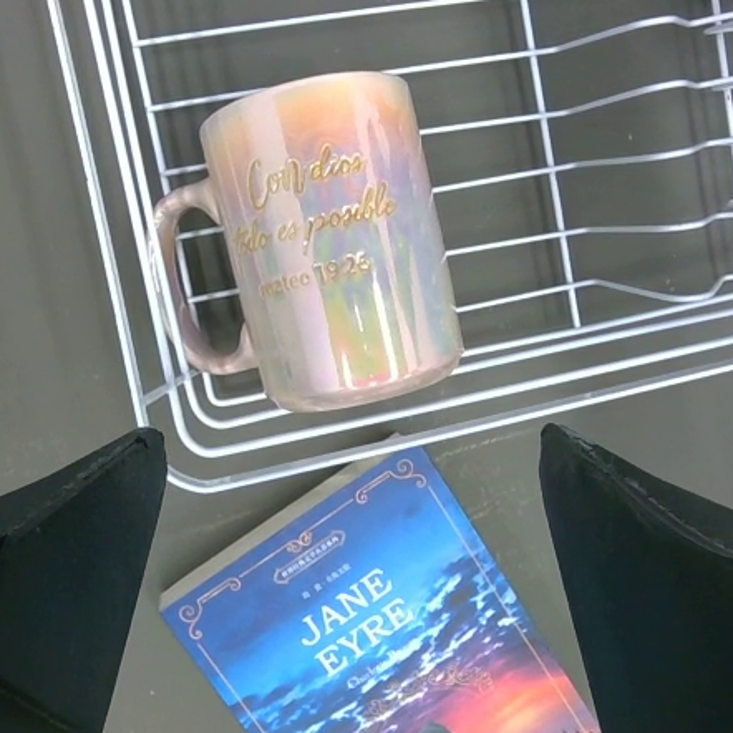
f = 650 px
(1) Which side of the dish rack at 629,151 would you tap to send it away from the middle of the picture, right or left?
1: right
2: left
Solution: 2
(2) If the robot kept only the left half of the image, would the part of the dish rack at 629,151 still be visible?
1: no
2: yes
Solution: 1
